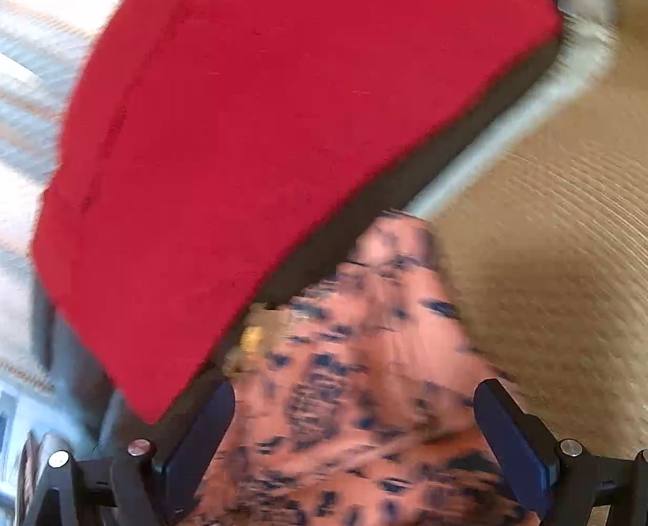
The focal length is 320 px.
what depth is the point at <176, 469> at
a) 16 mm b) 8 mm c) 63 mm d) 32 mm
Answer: c) 63 mm
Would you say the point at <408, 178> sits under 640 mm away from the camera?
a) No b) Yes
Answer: b) Yes
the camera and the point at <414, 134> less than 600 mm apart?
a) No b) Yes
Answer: b) Yes
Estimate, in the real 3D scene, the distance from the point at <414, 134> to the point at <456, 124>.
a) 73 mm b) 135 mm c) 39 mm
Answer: c) 39 mm
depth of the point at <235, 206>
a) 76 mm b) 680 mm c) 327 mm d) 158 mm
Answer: c) 327 mm
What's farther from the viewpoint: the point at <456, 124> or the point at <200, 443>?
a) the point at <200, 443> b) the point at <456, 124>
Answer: b) the point at <456, 124>
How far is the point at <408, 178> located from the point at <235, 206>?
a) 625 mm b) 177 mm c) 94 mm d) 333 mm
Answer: b) 177 mm
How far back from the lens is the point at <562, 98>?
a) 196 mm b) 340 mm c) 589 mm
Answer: a) 196 mm
